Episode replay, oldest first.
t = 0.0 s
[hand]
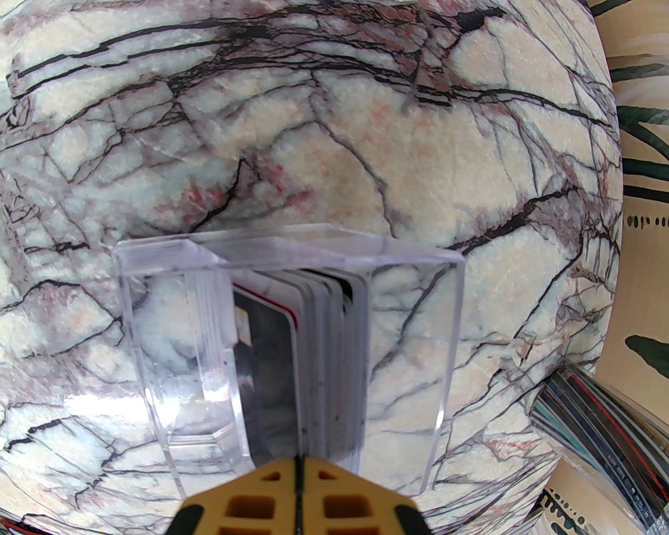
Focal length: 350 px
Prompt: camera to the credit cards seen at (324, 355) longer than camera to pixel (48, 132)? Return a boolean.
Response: False

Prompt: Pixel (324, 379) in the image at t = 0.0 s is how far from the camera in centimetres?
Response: 8.7 cm, roughly.

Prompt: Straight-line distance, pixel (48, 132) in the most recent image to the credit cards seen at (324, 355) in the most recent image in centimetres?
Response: Estimated: 14.7 cm.

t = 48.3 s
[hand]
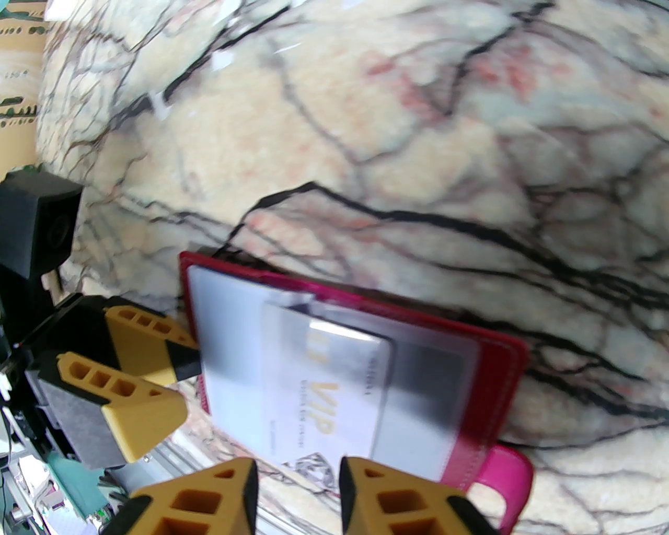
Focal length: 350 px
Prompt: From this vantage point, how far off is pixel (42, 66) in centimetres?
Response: Looks like 40.0 cm.

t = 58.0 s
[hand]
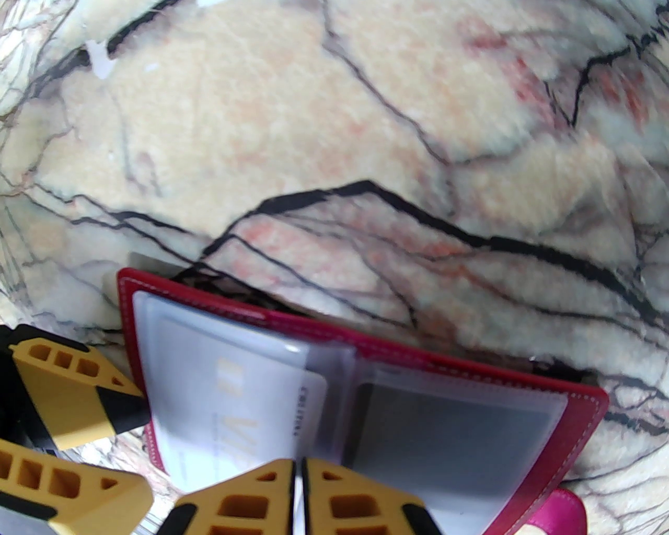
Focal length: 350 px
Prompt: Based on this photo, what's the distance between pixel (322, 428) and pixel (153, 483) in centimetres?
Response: Somewhere around 13.7 cm.

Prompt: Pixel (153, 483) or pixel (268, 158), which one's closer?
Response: I'd say pixel (268, 158).

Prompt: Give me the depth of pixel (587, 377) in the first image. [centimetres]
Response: Its depth is about 18.6 cm.

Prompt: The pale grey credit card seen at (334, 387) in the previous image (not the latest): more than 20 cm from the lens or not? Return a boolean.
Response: False

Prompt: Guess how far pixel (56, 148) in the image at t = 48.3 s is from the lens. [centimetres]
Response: I'd estimate 33.6 cm.

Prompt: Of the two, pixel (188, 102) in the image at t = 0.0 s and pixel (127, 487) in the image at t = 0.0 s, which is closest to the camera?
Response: That would be pixel (188, 102) in the image at t = 0.0 s.

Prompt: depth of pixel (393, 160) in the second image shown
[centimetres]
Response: Depth: 10.0 cm.

